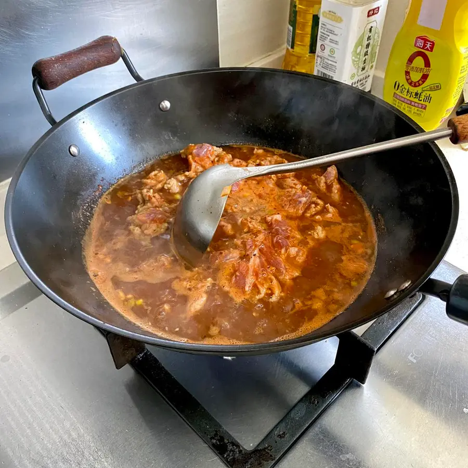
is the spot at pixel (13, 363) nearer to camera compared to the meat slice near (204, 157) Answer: yes
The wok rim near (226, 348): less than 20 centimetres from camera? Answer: no
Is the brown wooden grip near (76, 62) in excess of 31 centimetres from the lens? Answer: yes
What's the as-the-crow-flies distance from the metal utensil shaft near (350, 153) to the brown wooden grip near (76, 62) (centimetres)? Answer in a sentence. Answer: The distance from the metal utensil shaft near (350, 153) to the brown wooden grip near (76, 62) is 25.5 centimetres.
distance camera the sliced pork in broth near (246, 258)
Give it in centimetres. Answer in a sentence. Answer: From where the picture was taken, the sliced pork in broth near (246, 258) is about 59.0 centimetres away.
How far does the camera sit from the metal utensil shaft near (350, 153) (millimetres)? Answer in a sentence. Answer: In this image, the depth of the metal utensil shaft near (350, 153) is roughly 577 millimetres.
